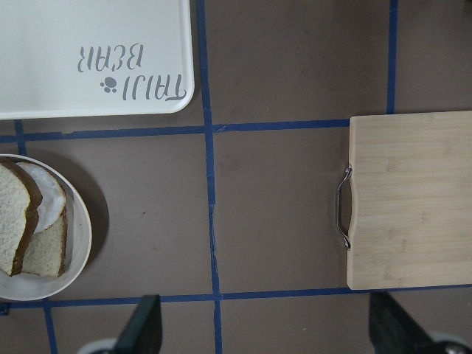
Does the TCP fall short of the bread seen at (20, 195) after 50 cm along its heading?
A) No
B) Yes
A
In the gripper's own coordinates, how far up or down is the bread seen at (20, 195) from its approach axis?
1.4 cm up
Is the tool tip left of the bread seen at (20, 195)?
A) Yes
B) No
B
